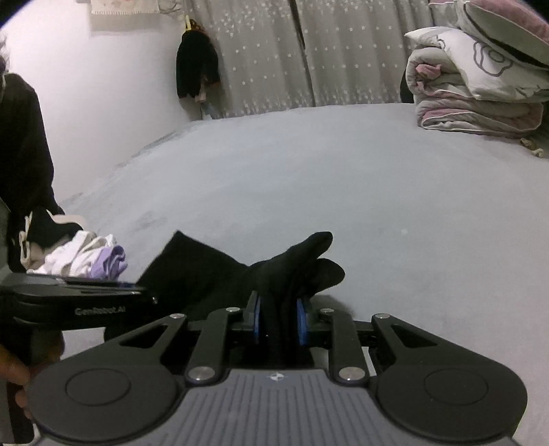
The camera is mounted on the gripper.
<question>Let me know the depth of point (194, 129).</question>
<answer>About 149.9 cm.</answer>
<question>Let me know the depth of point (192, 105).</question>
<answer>About 243.0 cm.</answer>
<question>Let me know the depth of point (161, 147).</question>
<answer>About 123.1 cm.</answer>
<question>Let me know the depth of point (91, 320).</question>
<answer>About 11.2 cm.</answer>
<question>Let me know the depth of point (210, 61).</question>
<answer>About 212.0 cm.</answer>
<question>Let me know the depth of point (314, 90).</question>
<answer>About 214.3 cm.</answer>
